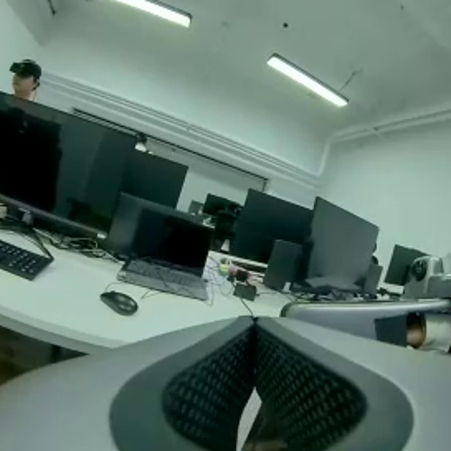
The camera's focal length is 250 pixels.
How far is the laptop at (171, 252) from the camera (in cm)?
101.6
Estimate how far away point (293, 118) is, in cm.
398.2
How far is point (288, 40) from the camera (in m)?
2.809
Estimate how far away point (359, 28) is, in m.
2.295
